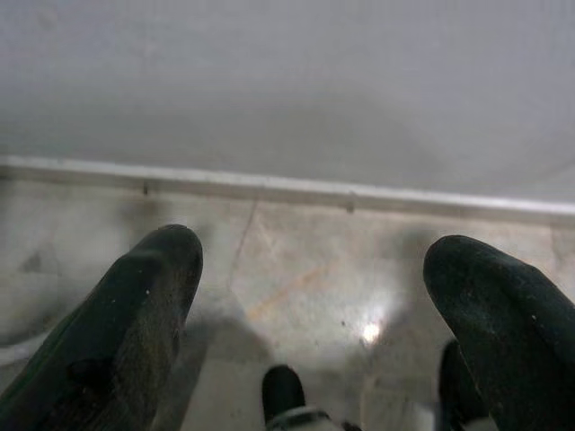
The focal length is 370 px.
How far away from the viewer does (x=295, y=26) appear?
257mm

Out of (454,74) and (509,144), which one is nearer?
(454,74)

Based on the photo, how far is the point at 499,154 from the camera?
1.414 feet

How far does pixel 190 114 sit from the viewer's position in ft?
1.320

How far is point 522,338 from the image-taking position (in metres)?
0.066

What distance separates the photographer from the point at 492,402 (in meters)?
0.075

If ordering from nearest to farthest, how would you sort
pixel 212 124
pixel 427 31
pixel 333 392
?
1. pixel 427 31
2. pixel 212 124
3. pixel 333 392

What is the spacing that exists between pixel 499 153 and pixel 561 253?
37.9 cm

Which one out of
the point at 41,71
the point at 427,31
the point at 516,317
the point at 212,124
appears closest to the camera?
the point at 516,317

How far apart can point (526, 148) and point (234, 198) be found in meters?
0.469

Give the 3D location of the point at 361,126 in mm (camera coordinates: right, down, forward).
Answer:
(76, -98, 392)

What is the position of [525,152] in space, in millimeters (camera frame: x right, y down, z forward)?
(270, -75, 417)

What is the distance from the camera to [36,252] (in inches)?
27.41

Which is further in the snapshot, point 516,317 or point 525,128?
point 525,128

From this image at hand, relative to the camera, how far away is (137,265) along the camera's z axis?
2.85 inches

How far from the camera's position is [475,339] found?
0.263 ft

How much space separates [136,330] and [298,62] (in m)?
0.278

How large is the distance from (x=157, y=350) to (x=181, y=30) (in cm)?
26.6

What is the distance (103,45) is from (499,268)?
0.332 meters

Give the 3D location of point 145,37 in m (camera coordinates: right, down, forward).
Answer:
(-0.113, -0.141, 0.283)

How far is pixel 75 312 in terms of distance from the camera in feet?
0.207

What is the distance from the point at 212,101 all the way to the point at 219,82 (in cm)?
3.7

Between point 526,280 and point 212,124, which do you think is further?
point 212,124
